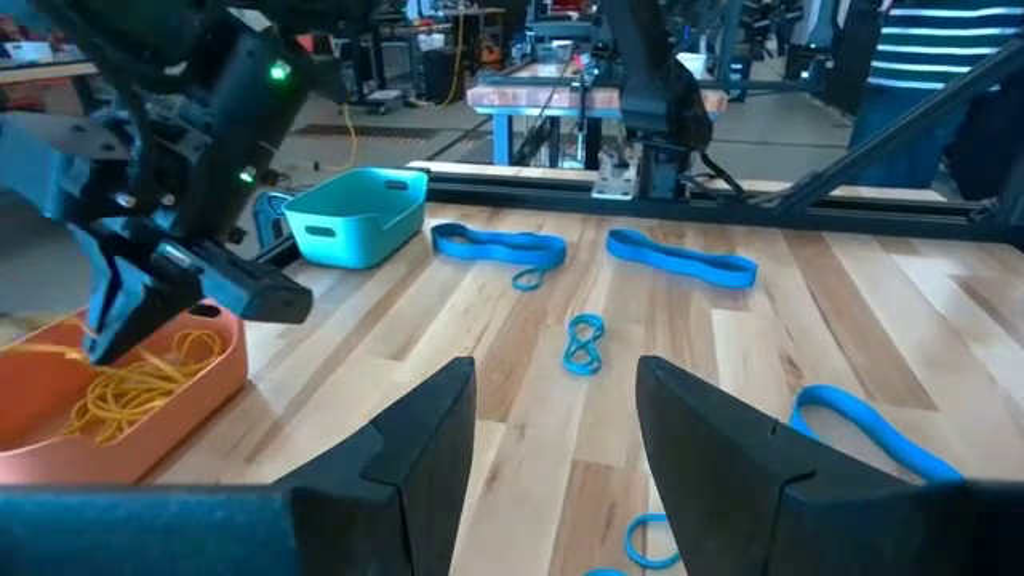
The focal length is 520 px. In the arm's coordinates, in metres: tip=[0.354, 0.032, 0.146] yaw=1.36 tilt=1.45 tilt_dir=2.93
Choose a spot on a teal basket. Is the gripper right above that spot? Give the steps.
Teal basket: pixel (372, 231)
Going straight down, the gripper lands: below the picture
Offset right in the picture ≈ -0.149 m
Offset up in the picture ≈ 0.373 m
Picture right, in the arm's axes = (cos(yaw), sin(yaw)) = (cos(1.36), sin(1.36)) = (0.209, 0.978)
Picture up, in the arm's axes = (-sin(yaw), cos(yaw)) = (-0.978, 0.209)
Move = offset right * picture right + offset up * picture up = -0.149 * (0.209, 0.978) + 0.373 * (-0.978, 0.209) = (-0.396, -0.068) m
New position = tip + move = (0.354, 0.032) + (-0.396, -0.068) = (-0.042, -0.036) m
Length of the move = sqrt((-0.396)^2 + (-0.068)^2) = 0.402 m
Lined up (within 0.02 m)? 0.402 >= 0.02, so no
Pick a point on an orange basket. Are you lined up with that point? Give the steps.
Orange basket: pixel (44, 378)
Going straight down, the gripper lands: below the picture
Offset right in the picture ≈ -0.301 m
Offset up in the picture ≈ 0.166 m
Picture right, in the arm's axes = (cos(yaw), sin(yaw)) = (cos(1.36), sin(1.36)) = (0.209, 0.978)
Picture up, in the arm's axes = (-sin(yaw), cos(yaw)) = (-0.978, 0.209)
Move = offset right * picture right + offset up * picture up = -0.301 * (0.209, 0.978) + 0.166 * (-0.978, 0.209) = (-0.225, -0.260) m
New position = tip + move = (0.354, 0.032) + (-0.225, -0.260) = (0.129, -0.228) m
Length of the move = sqrt((-0.225)^2 + (-0.260)^2) = 0.344 m
Lined up (within 0.02 m)? 0.344 >= 0.02, so no
